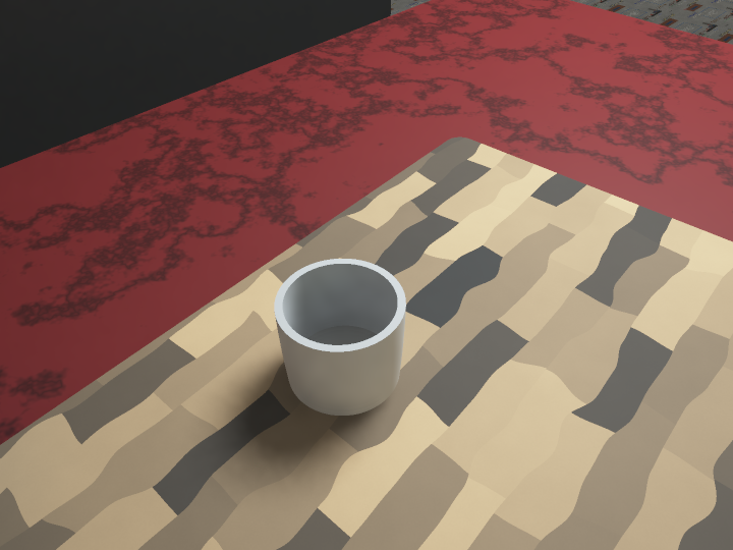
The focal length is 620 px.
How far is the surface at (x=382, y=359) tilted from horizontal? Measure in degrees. 89
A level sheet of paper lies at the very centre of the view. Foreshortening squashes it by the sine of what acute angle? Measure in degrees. 42
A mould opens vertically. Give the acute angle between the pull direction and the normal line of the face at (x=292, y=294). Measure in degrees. 89
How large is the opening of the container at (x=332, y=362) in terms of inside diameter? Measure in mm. 54
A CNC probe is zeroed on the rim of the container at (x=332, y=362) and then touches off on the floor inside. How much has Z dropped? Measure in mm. 44
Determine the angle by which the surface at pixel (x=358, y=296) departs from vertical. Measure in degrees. 2
